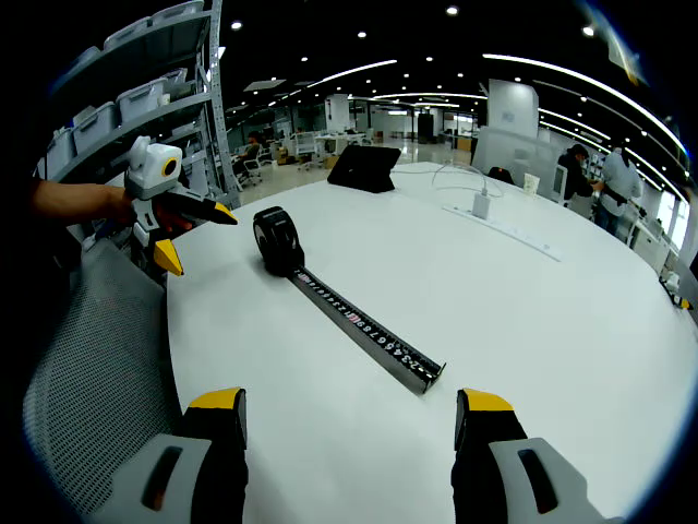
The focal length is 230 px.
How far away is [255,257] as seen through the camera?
1.190 ft

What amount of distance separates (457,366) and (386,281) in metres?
0.140

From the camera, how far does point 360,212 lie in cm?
47.7

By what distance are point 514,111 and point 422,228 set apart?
5.046 meters

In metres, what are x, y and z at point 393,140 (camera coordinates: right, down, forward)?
(1.011, -3.326, 4.779)

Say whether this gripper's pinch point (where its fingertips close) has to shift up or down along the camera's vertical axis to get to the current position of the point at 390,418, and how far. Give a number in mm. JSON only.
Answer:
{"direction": "down", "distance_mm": 48}

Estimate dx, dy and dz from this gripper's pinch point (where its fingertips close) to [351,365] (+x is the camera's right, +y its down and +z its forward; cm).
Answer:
(-0.3, 1.6, 7.3)

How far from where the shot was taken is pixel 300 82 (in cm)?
373.2

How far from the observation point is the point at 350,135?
4.024 meters

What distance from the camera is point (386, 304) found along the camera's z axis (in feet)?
0.848

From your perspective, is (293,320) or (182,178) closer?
(293,320)

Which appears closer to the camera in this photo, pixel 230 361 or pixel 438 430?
pixel 438 430

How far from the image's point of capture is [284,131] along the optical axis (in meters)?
4.539

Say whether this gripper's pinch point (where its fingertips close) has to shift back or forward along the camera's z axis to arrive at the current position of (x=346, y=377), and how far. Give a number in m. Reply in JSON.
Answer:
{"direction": "forward", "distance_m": 0.064}

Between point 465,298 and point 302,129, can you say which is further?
point 302,129

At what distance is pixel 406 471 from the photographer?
11.9 cm

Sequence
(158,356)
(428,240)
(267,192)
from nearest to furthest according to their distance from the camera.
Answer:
(158,356), (428,240), (267,192)

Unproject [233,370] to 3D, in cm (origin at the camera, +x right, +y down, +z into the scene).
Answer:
(-11.5, 9.0, 19.4)

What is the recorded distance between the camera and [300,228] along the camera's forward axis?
431 millimetres

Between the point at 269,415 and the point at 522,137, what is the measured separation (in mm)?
1334

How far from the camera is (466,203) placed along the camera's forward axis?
520 millimetres

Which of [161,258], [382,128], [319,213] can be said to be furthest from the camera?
[382,128]

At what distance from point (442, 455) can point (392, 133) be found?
6020 millimetres

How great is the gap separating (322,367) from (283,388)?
0.041 meters

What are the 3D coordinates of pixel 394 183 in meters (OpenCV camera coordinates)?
(0.132, -0.290, 0.656)

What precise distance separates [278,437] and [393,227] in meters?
0.369

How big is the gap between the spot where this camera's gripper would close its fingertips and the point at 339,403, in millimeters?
61
